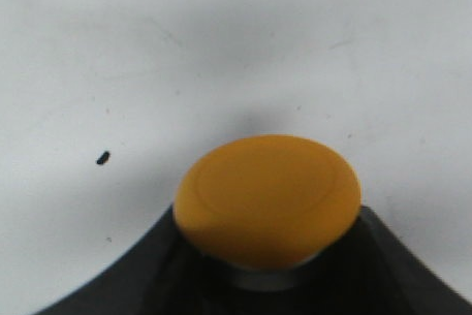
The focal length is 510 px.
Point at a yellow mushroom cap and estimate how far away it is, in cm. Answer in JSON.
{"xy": [268, 198], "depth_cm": 10.4}
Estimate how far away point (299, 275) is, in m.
0.103
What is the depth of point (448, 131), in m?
0.195
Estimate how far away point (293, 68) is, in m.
0.186
